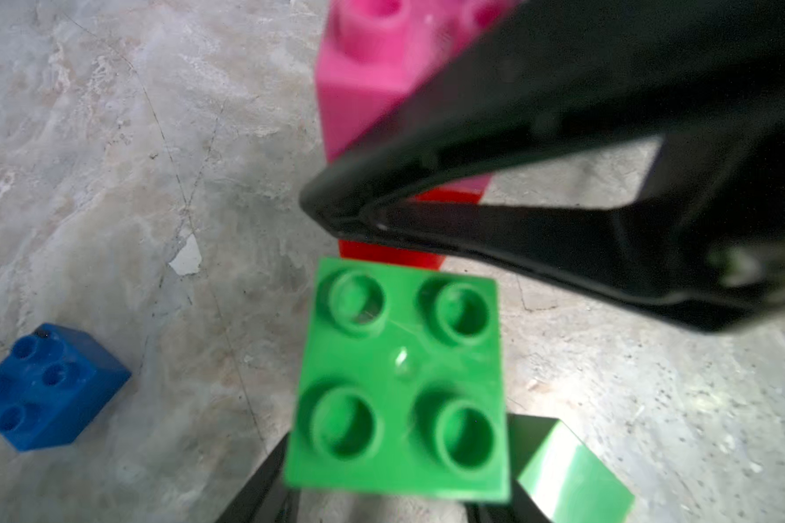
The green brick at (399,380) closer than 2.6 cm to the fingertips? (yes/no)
No
